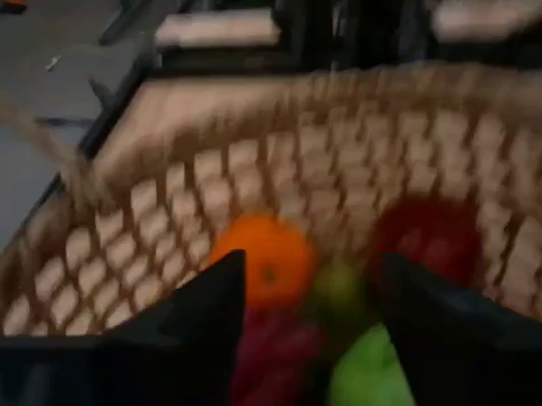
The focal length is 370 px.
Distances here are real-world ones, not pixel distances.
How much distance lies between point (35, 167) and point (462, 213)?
2238 mm

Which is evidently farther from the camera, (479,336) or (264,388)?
(264,388)

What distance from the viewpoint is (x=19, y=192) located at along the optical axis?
1878 millimetres

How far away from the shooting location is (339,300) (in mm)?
204

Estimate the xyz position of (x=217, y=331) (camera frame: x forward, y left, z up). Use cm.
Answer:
(7.1, 1.0, -2.5)

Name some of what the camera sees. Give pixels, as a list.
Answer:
- orange (264, 262)

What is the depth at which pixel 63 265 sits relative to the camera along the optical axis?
180 millimetres

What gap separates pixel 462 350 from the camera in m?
0.064

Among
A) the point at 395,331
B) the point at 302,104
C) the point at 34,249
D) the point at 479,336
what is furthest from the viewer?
the point at 302,104

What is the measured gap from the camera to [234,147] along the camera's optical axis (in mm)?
225

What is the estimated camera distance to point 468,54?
496 millimetres

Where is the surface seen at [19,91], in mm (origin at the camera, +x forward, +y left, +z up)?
(2468, 1661, 736)

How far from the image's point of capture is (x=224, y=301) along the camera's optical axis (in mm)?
75

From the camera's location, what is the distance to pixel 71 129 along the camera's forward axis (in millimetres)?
2129

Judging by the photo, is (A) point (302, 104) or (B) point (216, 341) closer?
(B) point (216, 341)

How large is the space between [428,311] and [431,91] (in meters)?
0.157

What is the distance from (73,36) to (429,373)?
336.9 cm

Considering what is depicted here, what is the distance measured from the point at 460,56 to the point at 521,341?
1.778 ft
